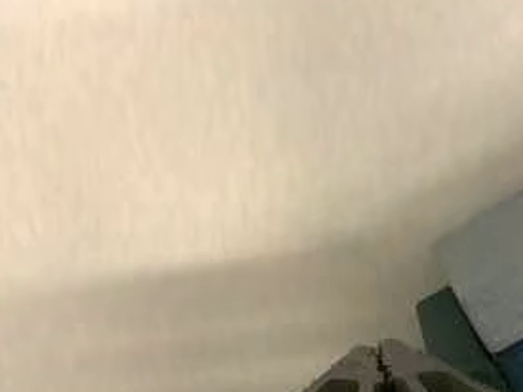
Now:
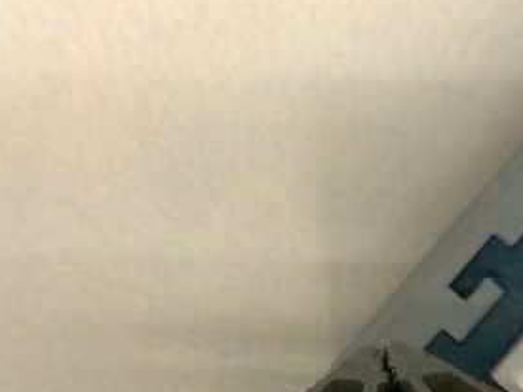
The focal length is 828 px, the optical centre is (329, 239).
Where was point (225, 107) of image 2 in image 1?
[49, 376]
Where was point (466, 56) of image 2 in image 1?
[337, 250]
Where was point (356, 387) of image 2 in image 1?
on the gripper
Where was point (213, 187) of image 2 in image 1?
out of view
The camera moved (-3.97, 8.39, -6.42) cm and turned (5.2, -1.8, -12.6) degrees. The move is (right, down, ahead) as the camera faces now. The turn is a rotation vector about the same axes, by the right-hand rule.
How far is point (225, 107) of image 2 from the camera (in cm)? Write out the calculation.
In image 1: (49, 376)
Lens distortion: small
Without the rotation = (49, 376) rotated by (-5.2, 1.8, 12.6) degrees = (42, 390)
Disparity in y = 390 − 107 = 283 px
Pixels from centre = 390 − 239 = 151 px
Depth = (focal length × move down − pixels from centre × move ahead) ÷ disparity = (828 × 8.39 − 151 × (-6.42)) ÷ 283 = (6946.92 − (-969.42)) ÷ 283 = 7916.34 ÷ 283 = 28.0 cm
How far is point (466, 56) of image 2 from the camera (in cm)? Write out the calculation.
In image 1: (337, 250)
Lens distortion: small
Without the rotation = (337, 250) rotated by (-5.2, 1.8, 12.6) degrees = (352, 329)
Disparity in y = 329 − 56 = 273 px
Pixels from centre = 329 − 239 = 90 px
Depth = (focal length × move down − pixels from centre × move ahead) ÷ disparity = (828 × 8.39 − 90 × (-6.42)) ÷ 273 = (6946.92 − (-577.8)) ÷ 273 = 7524.72 ÷ 273 = 27.6 cm
